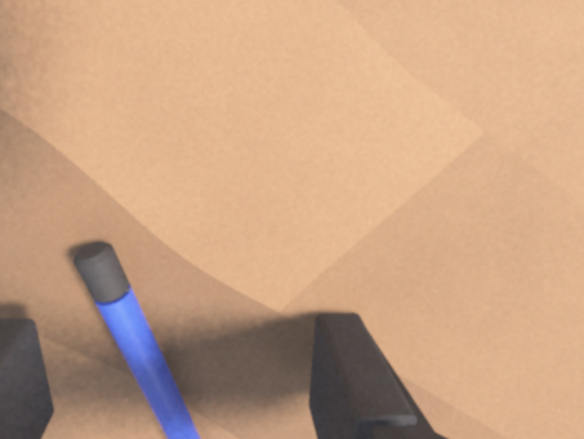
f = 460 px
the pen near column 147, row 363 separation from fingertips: 0.7 cm.
